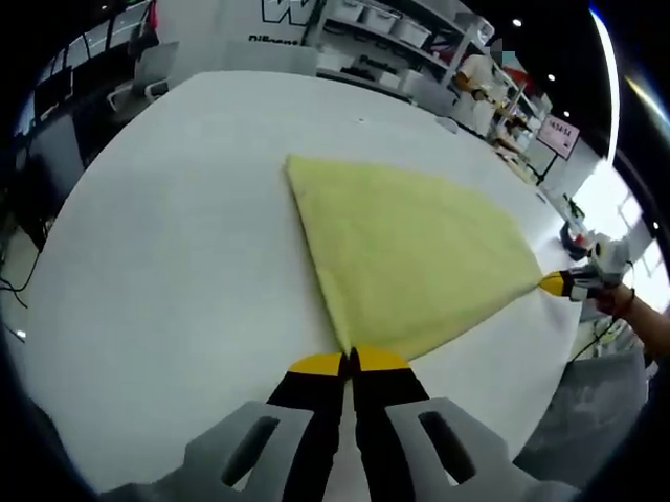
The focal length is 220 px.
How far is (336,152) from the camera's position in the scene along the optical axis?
0.279 m

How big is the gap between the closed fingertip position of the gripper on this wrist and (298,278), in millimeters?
47

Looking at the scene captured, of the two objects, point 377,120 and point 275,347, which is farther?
point 377,120

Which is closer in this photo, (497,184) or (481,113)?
(497,184)

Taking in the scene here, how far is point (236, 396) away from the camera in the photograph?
90 millimetres

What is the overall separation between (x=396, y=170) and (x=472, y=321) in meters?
0.218

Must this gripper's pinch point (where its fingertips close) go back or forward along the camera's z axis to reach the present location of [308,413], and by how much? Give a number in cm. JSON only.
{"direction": "back", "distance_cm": 6.8}

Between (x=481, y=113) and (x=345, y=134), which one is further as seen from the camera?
(x=481, y=113)

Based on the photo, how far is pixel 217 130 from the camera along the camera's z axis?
9.62 inches

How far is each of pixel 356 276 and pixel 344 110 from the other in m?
0.447

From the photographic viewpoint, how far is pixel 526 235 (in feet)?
1.167

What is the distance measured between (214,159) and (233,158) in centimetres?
2.3

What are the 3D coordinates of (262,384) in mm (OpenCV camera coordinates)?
(-42, 72, 99)

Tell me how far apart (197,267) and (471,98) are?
1.944 m

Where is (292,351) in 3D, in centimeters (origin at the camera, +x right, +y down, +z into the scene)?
(-2.7, 5.8, 11.6)

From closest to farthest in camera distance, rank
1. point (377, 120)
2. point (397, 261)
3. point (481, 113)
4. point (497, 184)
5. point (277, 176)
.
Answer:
point (397, 261), point (277, 176), point (377, 120), point (497, 184), point (481, 113)

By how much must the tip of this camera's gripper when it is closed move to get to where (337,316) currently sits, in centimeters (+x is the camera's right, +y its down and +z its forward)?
(0.1, -1.0, 1.0)

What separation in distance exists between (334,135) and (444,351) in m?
0.326

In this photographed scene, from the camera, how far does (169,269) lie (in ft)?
0.388

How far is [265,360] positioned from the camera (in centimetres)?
10.8

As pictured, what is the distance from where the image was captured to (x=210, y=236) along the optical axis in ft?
0.475

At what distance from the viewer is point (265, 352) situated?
111 millimetres

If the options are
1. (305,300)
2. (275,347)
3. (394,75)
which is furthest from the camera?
(394,75)

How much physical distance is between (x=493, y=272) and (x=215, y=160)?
0.337 m

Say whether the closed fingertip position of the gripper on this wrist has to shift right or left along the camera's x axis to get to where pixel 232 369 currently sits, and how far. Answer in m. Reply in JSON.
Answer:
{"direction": "left", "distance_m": 0.056}

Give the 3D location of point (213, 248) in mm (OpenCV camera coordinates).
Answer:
(-91, -2, 140)

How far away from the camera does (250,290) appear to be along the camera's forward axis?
13.1 centimetres
